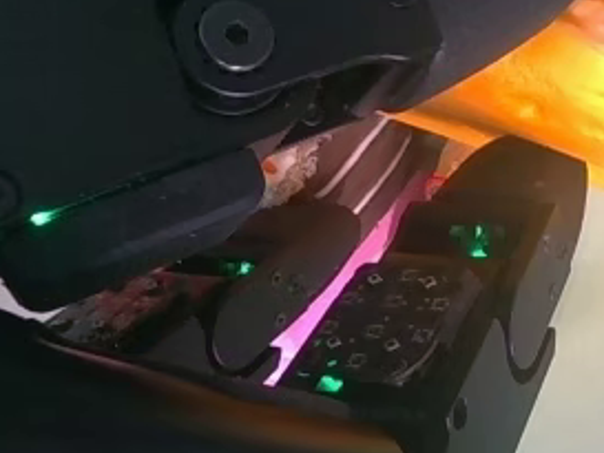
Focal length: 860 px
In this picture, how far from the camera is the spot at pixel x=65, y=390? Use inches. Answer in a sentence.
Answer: Along the camera's viewing axis, the spot at pixel x=65, y=390 is 2.7 inches out.
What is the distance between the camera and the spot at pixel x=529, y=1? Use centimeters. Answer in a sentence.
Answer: The distance between the lens and the spot at pixel x=529, y=1 is 9.7 centimeters.
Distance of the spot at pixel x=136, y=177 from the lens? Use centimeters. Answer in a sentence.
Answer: The spot at pixel x=136, y=177 lies at roughly 7.7 centimeters from the camera.
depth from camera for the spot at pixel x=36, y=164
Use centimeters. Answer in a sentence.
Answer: The spot at pixel x=36, y=164 lies at roughly 7.4 centimeters from the camera.
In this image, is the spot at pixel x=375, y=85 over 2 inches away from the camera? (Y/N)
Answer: Y
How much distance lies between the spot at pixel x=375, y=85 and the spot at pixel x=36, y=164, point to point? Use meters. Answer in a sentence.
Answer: Going straight from the spot at pixel x=375, y=85 to the spot at pixel x=36, y=164 covers 0.033 meters.
